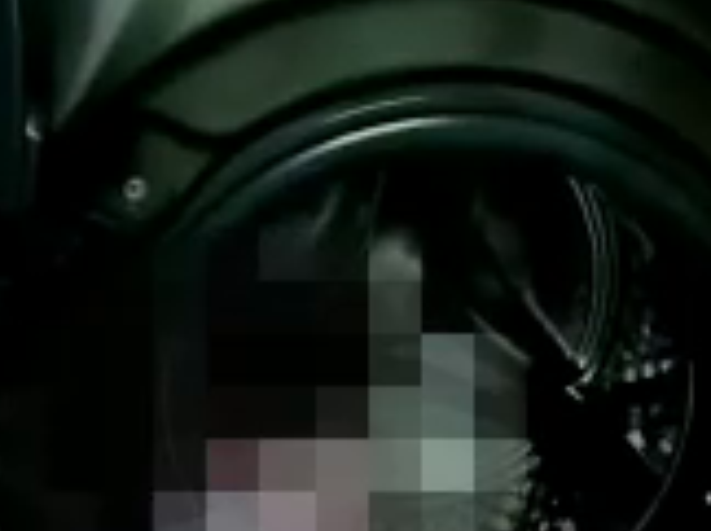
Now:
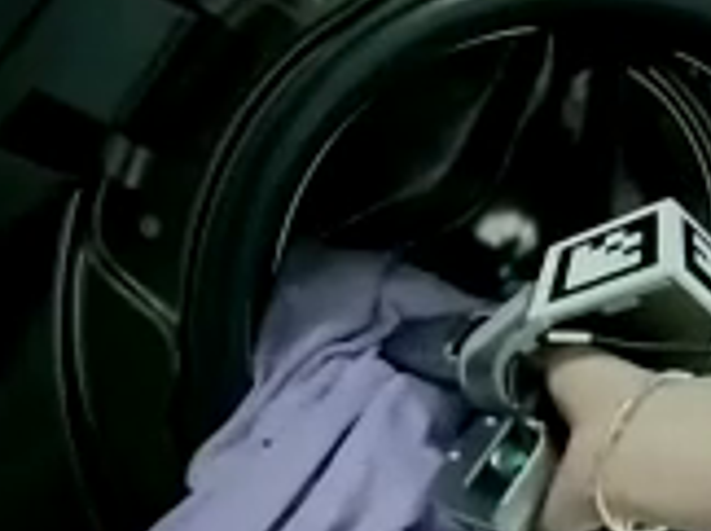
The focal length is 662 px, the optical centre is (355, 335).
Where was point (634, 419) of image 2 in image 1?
moved
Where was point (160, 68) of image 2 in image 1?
out of view
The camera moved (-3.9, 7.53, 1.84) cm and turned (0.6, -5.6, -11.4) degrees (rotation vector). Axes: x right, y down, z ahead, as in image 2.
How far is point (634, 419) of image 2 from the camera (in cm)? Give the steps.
Same point in image 1: it moved, so can't triangulate
Estimated depth ≈ 23.3 cm
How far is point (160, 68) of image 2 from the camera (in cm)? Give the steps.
Same point in image 1: out of view, so can't triangulate
Estimated depth ≈ 23.8 cm
